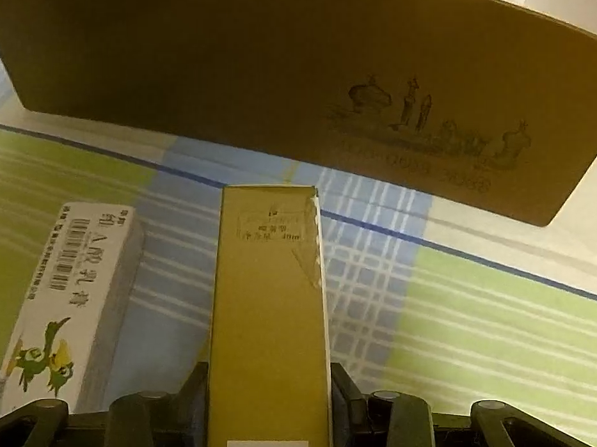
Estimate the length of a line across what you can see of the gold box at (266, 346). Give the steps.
Real size ~ 3.2 cm
Opposite edges: (209, 346), (329, 346)
Size in pixels = 329 - 209 = 120 px
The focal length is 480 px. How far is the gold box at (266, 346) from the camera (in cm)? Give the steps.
Distance from the camera = focal length * real size / size in pixels = 480 * 3.2 / 120 = 12.8 cm
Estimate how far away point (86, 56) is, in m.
0.232
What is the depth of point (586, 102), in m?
0.160
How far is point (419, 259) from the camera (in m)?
0.227
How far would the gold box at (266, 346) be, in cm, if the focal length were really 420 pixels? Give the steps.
Distance from the camera = focal length * real size / size in pixels = 420 * 3.2 / 120 = 11.2 cm
